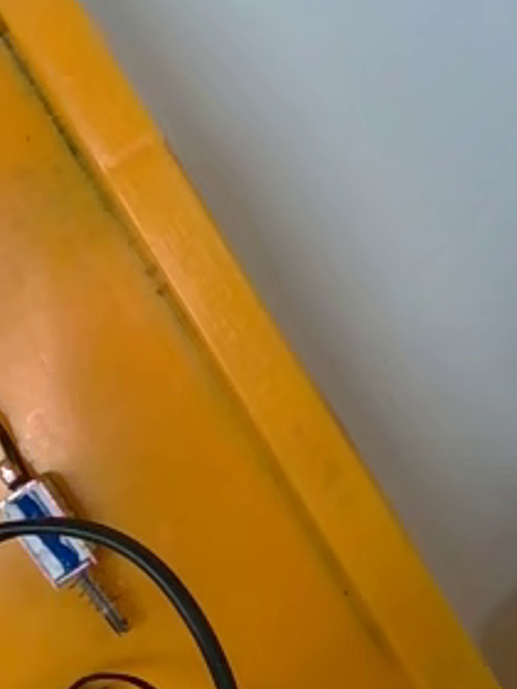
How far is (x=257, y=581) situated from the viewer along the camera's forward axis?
289mm

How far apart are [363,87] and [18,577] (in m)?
0.178

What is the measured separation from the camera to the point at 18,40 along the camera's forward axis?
0.227 metres

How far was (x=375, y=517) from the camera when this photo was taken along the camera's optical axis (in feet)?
0.733

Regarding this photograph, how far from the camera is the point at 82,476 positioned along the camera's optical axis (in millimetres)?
288

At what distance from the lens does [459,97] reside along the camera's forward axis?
0.971 ft

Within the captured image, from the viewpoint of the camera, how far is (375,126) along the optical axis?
29.5 centimetres

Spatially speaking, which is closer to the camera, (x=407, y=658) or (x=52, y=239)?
(x=407, y=658)

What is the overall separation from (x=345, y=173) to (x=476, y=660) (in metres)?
0.145

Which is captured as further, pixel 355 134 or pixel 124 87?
pixel 355 134

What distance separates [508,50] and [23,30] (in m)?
0.143

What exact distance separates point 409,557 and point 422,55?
151mm

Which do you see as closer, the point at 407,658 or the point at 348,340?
the point at 407,658

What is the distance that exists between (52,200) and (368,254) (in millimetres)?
94

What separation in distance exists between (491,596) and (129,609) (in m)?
0.110

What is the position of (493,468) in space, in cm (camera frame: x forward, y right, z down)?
(29.2, 7.0, 3.8)

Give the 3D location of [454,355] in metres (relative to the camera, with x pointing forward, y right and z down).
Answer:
(0.293, 0.057, 0.004)

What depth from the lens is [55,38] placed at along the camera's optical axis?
22.6cm

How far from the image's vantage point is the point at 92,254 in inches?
11.43

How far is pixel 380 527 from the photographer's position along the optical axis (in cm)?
22.3

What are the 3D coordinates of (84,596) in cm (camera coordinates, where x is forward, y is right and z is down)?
(28.7, -5.3, 7.7)
